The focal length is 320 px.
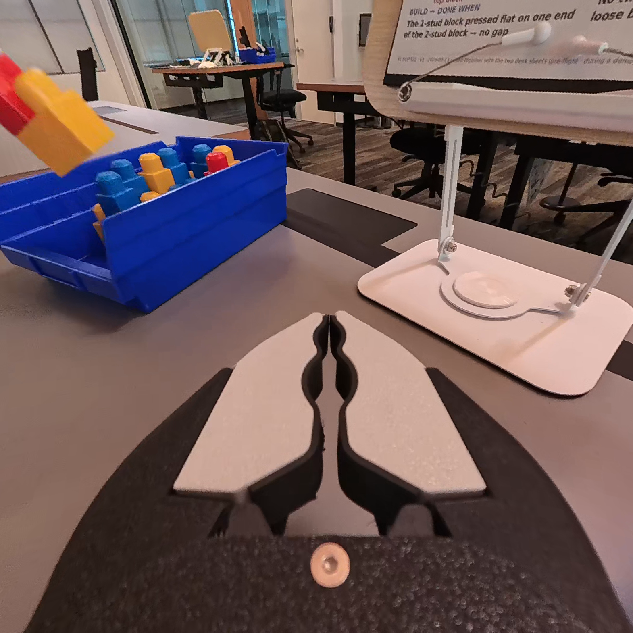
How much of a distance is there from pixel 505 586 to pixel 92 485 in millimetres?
240

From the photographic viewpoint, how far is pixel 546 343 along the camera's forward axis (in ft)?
0.864

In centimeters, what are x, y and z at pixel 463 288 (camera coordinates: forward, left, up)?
(32.0, -14.8, 2.8)

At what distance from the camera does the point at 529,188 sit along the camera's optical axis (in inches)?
79.61

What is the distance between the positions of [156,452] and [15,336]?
368 millimetres

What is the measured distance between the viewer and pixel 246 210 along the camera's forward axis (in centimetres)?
42.7

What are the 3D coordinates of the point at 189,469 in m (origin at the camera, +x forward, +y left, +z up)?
(0.067, 0.026, -0.032)

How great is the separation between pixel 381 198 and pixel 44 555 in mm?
572

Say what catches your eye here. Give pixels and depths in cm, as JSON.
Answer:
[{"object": "grey table", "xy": [48, 369], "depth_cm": 29.1}, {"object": "tilted instruction board", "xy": [492, 5], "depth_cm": 22.6}, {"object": "blue bin", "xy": [178, 243], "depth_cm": 34.8}]

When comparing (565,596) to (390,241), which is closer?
(565,596)

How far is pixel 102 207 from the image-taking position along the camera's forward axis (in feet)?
1.363

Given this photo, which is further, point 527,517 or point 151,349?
point 151,349

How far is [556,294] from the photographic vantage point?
31.1cm

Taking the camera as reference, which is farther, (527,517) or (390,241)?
(390,241)

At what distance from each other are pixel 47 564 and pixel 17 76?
348 millimetres

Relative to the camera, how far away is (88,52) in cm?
261.6

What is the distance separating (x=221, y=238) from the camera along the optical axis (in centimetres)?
40.3

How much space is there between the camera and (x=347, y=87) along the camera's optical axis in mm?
1816
